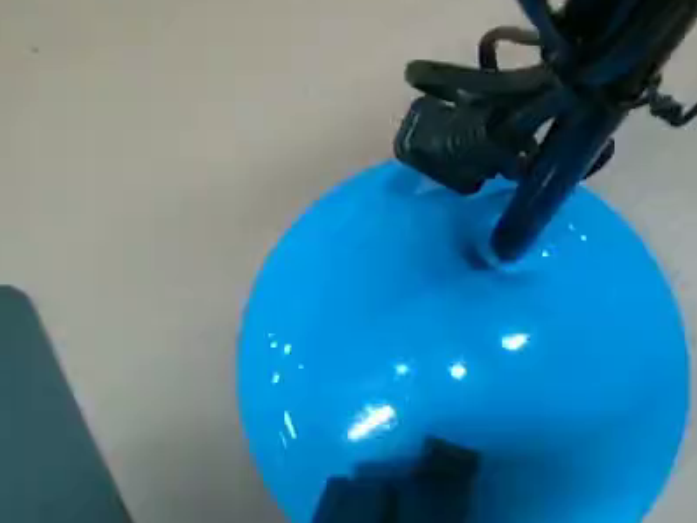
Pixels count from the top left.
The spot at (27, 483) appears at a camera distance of 208 mm.
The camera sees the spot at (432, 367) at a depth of 200 mm.
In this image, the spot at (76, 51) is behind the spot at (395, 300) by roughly 44 mm.
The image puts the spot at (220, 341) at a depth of 218 mm.
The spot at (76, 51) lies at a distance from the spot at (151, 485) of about 149 mm.
